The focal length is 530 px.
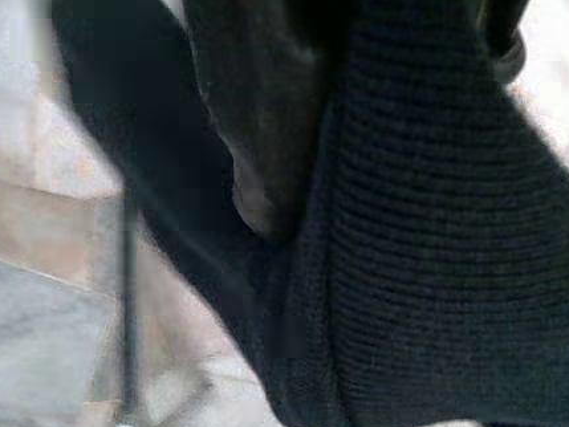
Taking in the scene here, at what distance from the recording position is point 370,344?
6.1 centimetres

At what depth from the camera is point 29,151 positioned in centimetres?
71.7

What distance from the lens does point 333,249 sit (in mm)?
60

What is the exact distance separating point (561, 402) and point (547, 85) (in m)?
0.713

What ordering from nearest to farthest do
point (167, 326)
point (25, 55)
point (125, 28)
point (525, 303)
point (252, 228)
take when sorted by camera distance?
1. point (525, 303)
2. point (252, 228)
3. point (125, 28)
4. point (25, 55)
5. point (167, 326)

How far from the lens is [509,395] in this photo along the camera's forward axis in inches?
2.35

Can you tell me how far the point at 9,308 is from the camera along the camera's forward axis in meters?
0.818

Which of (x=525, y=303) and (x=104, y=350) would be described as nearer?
(x=525, y=303)

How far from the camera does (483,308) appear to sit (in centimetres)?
5.6

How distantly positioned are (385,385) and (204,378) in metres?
0.846

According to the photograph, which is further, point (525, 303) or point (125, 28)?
point (125, 28)

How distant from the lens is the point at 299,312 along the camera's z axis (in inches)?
2.61

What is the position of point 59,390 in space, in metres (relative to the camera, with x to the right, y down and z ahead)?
(-0.379, 0.298, 0.873)

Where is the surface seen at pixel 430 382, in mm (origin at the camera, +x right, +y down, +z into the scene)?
(17, 20, 61)

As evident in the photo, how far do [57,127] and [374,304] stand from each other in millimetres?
723

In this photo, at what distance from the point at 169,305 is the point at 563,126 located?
0.613m

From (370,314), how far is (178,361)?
83.3 centimetres

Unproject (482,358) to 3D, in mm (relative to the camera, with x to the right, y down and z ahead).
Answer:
(23, 17, 58)

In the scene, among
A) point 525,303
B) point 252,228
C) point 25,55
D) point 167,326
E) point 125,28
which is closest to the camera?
point 525,303

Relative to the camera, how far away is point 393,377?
0.203 feet

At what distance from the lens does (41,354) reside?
0.848 m

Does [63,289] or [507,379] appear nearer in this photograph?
[507,379]
